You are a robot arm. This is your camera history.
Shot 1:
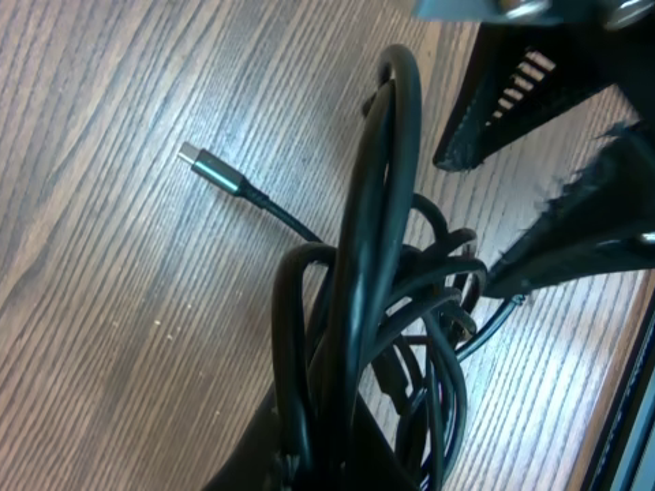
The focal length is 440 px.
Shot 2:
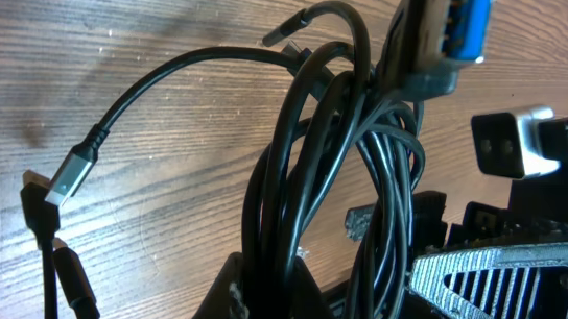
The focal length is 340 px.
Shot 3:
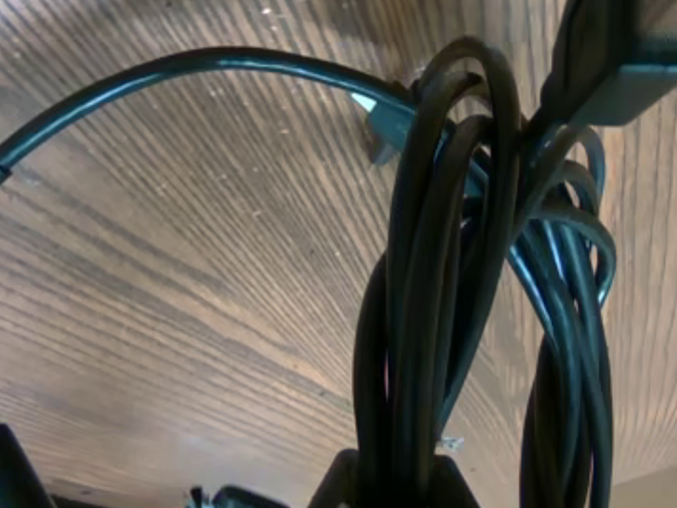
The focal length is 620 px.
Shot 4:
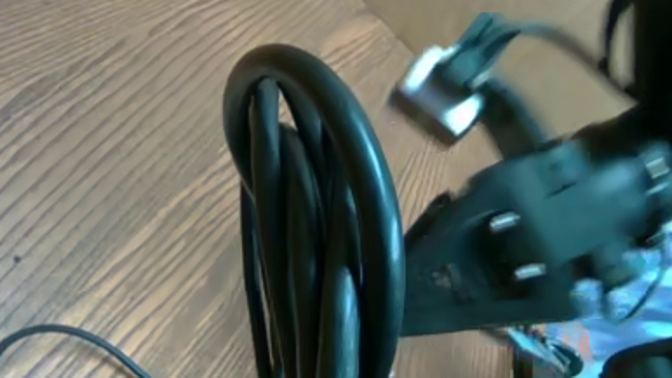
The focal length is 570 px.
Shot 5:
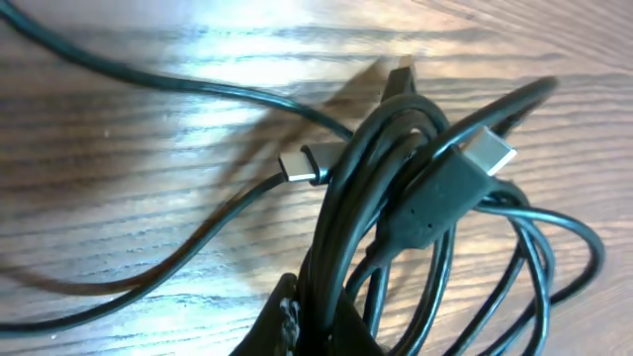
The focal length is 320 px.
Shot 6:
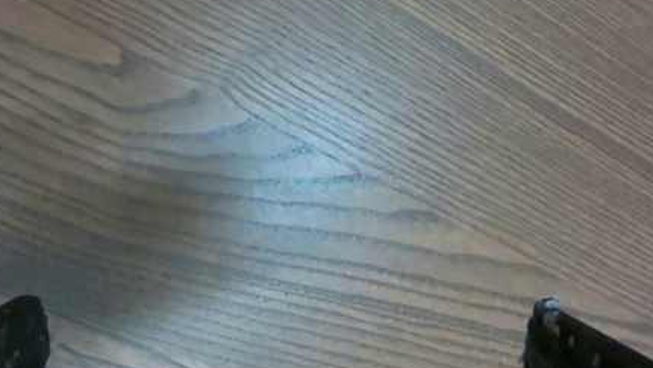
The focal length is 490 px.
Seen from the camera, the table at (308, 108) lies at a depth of 9.9 inches.
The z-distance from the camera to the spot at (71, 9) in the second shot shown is 6.5 inches.
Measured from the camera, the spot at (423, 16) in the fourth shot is 34.6 inches away.
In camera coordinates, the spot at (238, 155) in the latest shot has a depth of 9.5 inches.
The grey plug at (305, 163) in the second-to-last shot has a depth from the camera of 3.8 inches.
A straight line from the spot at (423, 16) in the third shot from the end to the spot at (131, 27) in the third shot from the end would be 20.3 inches long.
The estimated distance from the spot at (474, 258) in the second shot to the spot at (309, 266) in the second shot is 9.8 inches.
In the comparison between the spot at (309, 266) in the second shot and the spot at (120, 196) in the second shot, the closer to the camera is the spot at (120, 196) in the second shot.
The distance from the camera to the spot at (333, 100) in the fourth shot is 3.1 inches.
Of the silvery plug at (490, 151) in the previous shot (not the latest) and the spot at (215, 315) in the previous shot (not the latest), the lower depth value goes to the silvery plug at (490, 151) in the previous shot (not the latest).
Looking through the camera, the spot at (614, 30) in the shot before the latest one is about 8.7 inches away.
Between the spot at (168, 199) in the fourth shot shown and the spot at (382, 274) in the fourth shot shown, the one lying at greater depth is the spot at (168, 199) in the fourth shot shown.
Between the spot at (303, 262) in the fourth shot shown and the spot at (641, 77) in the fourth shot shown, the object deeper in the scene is the spot at (641, 77) in the fourth shot shown.
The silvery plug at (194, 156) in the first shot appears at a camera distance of 9.9 inches.
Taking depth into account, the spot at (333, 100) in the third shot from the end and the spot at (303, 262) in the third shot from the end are 0.9 inches apart.
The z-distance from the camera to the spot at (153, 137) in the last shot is 8.9 inches.
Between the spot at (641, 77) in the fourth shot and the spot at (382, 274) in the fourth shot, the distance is 8.3 inches.
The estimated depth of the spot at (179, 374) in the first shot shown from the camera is 9.8 inches.
